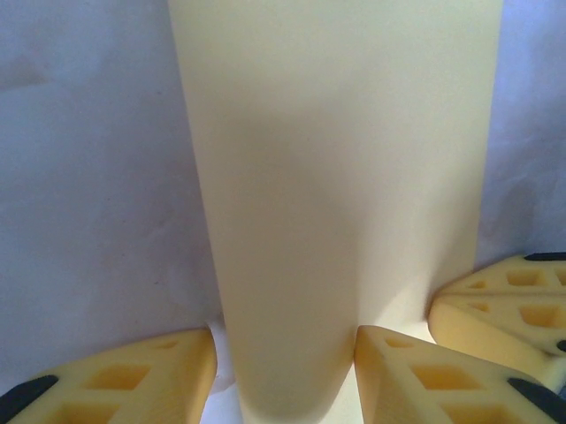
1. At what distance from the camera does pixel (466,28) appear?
9.1 centimeters
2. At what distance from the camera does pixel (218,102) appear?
7.4 centimeters
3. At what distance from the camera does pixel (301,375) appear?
10.7 centimeters
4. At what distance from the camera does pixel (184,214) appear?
7.8 centimeters
